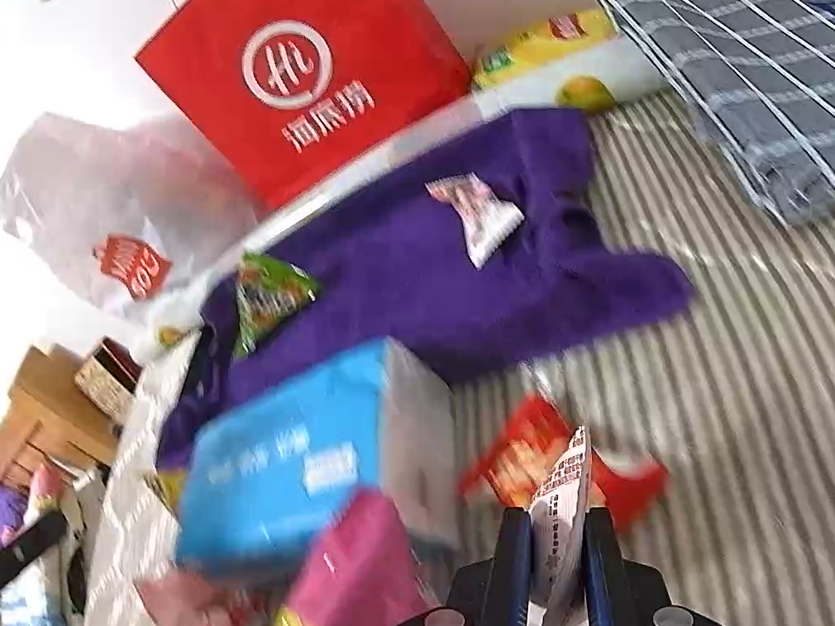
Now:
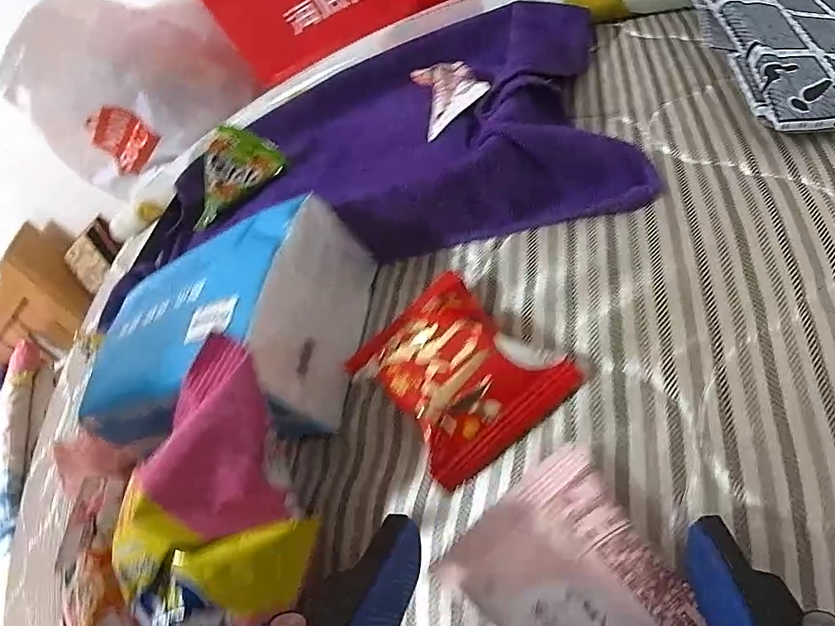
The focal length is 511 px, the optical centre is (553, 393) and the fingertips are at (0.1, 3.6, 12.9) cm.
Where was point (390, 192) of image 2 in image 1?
[458, 326]
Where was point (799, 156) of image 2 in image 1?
[802, 242]
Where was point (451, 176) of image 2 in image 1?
[519, 311]
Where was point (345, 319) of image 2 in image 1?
[441, 444]
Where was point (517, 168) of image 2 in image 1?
[574, 294]
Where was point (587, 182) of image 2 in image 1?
[631, 297]
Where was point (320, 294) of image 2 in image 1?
[420, 428]
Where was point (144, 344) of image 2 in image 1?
[252, 491]
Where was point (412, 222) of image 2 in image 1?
[480, 349]
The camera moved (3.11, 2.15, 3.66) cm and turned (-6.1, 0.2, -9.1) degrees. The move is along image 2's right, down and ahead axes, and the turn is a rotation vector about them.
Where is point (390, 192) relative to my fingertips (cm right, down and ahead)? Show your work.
Match in image 1: (458, 326)
Lens distortion: too large to triangulate
Depth ≈ 18.7 cm
Right of the camera ≈ -6.6 cm
Down from the camera ≈ -8.1 cm
From the fingertips = (right, down, depth) − fingertips = (-6.6, -8.1, 18.7) − (0.1, 3.6, 12.9) = (-6.7, -11.7, 5.8) cm
Is that point where the fingertips would close? no
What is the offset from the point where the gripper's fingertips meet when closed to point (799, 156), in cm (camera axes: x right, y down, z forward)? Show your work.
Match in image 1: (802, 242)
Lens distortion: too large to triangulate
Depth ≈ 18.0 cm
Right of the camera ≈ 10.4 cm
Down from the camera ≈ -10.0 cm
From the fingertips = (right, down, depth) − fingertips = (10.4, -10.0, 18.0) − (0.1, 3.6, 12.9) = (10.3, -13.6, 5.1) cm
Is that point where the fingertips would close? no
